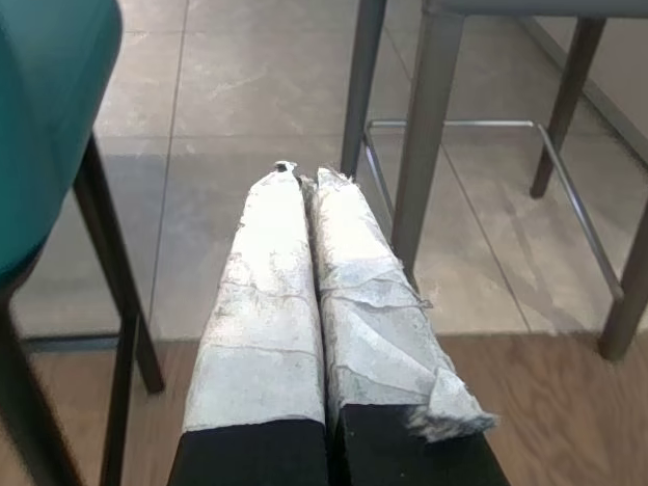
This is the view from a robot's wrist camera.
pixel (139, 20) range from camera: 2.06 m
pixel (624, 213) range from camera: 1.44 m
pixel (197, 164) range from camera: 1.47 m
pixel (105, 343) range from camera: 0.88 m
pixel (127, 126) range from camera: 1.58 m
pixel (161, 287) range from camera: 1.17 m
